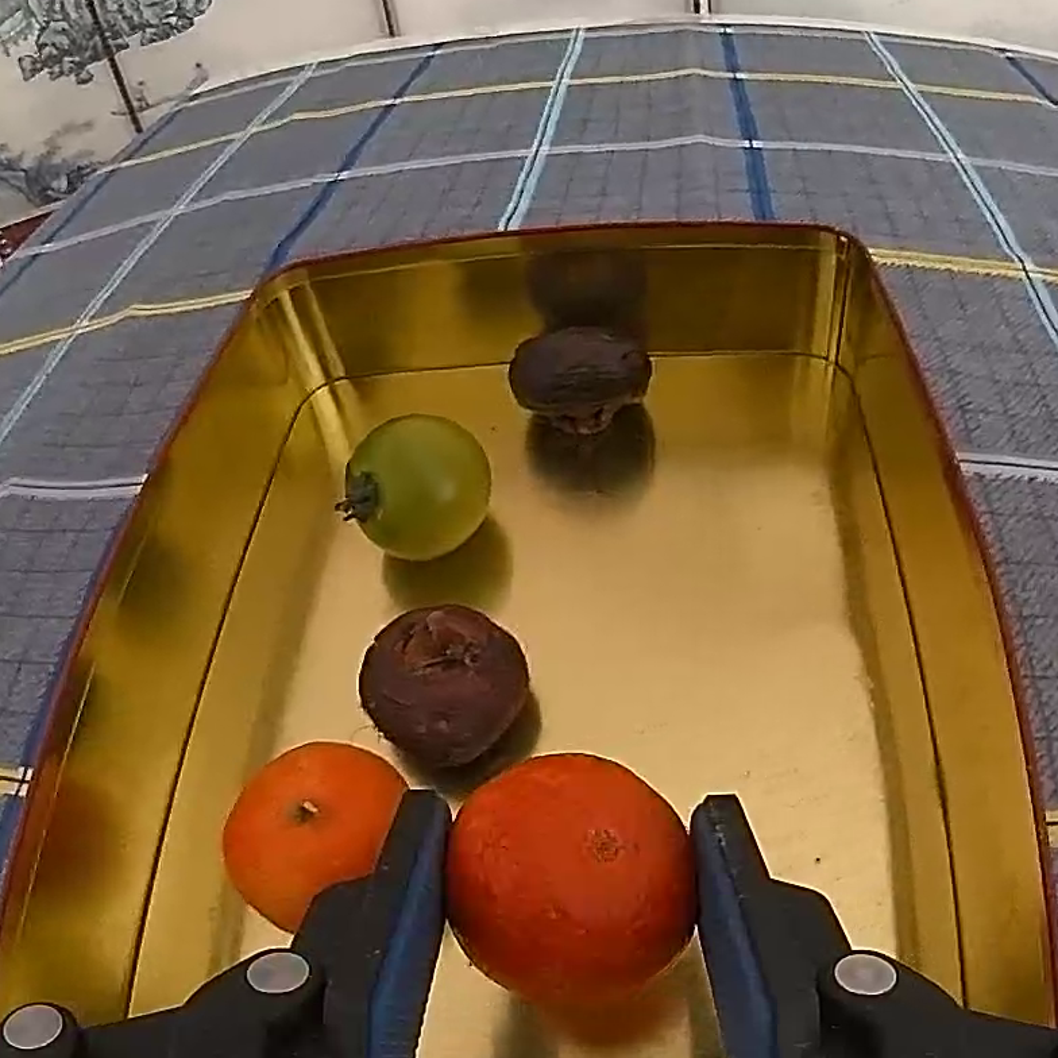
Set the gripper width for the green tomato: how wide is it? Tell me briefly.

Probably around 0.035m.

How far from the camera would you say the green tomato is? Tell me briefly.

Estimated at 0.190m.

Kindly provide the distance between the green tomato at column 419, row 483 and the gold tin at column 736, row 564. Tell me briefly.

Around 0.079m, point to point.

